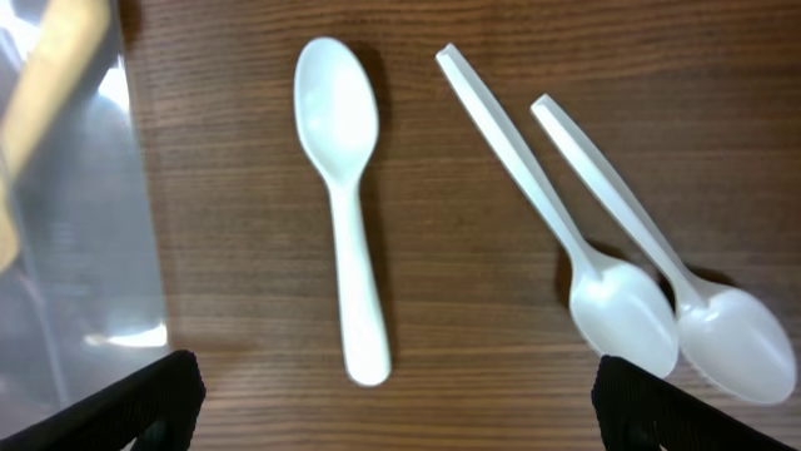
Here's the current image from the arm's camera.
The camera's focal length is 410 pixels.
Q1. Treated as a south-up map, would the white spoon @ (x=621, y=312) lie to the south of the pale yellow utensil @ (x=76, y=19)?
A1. no

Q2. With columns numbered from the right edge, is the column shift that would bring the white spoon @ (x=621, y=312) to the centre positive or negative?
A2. positive

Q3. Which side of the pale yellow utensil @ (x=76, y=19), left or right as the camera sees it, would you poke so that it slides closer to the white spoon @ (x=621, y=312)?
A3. left

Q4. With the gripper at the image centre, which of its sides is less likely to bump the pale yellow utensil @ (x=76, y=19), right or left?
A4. right

